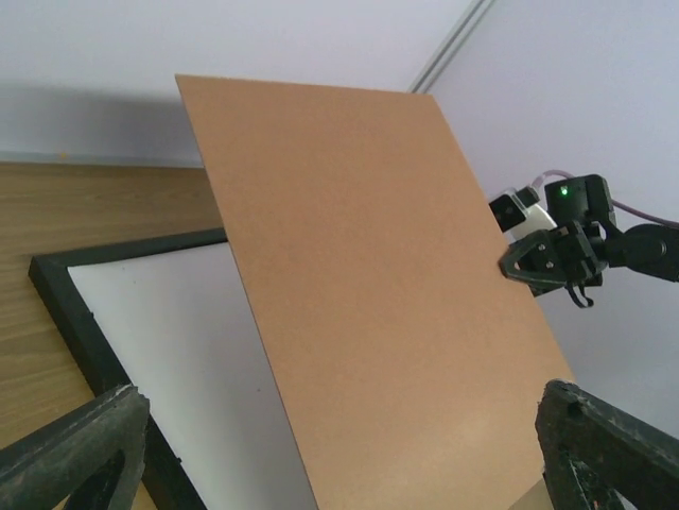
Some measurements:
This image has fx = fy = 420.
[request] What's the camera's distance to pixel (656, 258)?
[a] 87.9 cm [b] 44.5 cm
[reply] b
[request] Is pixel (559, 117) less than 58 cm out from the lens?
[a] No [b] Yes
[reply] a
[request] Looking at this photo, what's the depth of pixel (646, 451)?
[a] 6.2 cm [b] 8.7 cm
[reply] a
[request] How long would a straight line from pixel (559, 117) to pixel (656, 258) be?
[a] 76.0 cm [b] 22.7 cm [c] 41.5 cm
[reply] c
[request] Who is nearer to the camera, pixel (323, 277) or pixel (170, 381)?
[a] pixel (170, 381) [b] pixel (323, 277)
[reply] b
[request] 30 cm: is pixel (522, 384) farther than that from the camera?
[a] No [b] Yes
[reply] b
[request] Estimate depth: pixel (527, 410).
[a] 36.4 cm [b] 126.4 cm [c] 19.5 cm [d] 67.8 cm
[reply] a
